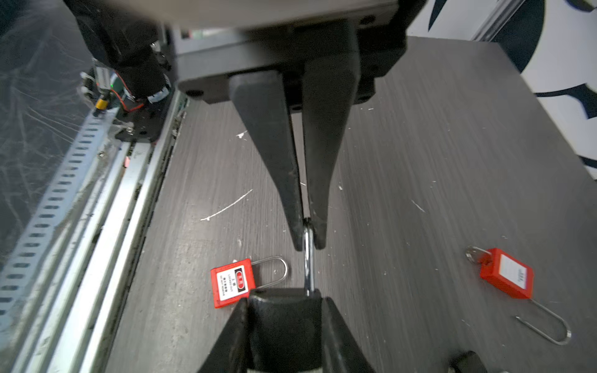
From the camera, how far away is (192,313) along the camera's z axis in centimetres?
23.4

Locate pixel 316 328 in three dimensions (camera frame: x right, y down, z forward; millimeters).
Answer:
(13, 54, 87)

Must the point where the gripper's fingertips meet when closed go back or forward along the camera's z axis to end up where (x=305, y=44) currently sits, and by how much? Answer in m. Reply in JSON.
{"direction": "back", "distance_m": 0.019}

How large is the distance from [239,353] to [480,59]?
28.25 inches

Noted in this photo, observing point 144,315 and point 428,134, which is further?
point 428,134

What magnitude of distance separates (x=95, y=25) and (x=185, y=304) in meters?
0.33

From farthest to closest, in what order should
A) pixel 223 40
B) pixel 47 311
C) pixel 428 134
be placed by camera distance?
pixel 428 134, pixel 47 311, pixel 223 40

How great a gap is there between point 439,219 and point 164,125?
445 mm

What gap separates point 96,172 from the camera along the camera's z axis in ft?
0.96

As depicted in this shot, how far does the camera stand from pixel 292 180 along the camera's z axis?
0.09 m

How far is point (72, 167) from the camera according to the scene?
0.29m

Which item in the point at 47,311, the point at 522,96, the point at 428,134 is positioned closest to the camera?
the point at 47,311

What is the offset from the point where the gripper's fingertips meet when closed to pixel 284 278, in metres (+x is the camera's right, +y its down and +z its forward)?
(0.000, 0.051, 0.158)

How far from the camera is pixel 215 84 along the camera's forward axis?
0.09 m

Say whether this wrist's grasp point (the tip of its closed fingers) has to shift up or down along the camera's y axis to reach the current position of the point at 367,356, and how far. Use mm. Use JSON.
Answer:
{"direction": "down", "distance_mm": 120}

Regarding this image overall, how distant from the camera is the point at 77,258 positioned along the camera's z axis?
246 millimetres

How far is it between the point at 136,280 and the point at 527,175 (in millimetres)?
604

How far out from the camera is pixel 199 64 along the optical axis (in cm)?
7.9

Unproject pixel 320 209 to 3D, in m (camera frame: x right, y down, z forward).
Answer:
(0.017, 0.010, 0.099)

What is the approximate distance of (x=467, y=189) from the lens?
33.1 centimetres

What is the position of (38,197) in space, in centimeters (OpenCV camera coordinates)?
(-32.2, 1.1, 27.2)

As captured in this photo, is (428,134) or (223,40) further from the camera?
(428,134)

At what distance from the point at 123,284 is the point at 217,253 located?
10.8 cm

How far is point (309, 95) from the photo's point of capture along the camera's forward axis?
0.08 m

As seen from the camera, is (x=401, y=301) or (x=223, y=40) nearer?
(x=223, y=40)

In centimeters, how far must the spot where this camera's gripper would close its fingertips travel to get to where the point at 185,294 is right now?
19.6

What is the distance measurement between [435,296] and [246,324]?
10.91 inches
